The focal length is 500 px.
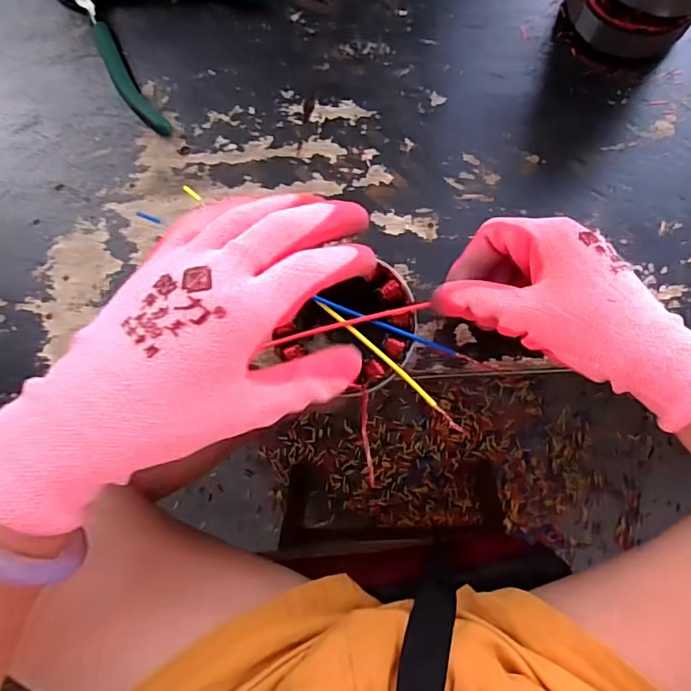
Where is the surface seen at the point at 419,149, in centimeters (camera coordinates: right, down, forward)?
(5.5, -14.0, 35.1)

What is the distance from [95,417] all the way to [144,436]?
0.018 m

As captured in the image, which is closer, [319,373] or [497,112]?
[319,373]

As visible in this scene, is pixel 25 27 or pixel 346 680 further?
pixel 25 27

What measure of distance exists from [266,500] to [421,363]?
2.126 feet

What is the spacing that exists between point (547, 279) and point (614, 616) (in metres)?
0.280

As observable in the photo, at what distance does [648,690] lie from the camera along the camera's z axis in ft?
1.084

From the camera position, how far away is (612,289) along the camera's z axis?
22.6cm

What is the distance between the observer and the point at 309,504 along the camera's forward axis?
0.870 metres

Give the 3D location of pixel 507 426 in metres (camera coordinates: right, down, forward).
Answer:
(0.289, 0.140, 0.858)

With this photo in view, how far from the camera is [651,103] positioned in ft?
1.101

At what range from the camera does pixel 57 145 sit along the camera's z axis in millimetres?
377

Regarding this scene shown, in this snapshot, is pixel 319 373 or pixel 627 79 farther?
pixel 627 79

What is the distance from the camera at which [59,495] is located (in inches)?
7.56

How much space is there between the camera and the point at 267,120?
1.196ft

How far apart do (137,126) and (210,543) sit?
354mm

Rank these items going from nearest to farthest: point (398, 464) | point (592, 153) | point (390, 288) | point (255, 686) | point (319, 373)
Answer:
point (319, 373) → point (390, 288) → point (592, 153) → point (255, 686) → point (398, 464)

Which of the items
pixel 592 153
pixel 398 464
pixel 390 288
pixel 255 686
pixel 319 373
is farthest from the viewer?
pixel 398 464

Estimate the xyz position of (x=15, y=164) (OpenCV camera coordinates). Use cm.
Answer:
(-22.9, -12.9, 37.6)

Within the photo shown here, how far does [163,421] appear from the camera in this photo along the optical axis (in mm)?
199

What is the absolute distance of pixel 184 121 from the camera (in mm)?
369

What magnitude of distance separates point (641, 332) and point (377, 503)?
0.718 m

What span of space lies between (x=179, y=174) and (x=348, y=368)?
0.210 m
